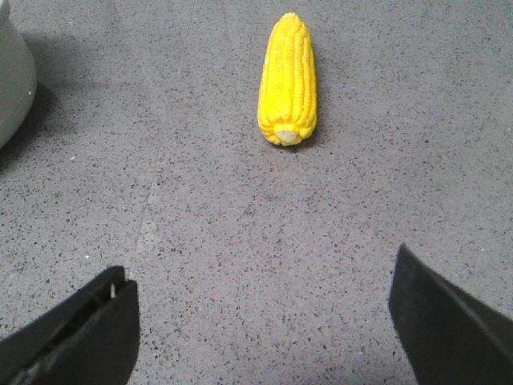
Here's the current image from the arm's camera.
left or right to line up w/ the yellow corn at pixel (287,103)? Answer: Pretty sure it's right.
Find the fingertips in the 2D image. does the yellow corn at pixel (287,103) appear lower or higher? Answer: The yellow corn at pixel (287,103) is higher in the 2D image.
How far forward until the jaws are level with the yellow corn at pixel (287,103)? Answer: I'd say 0.227 m.
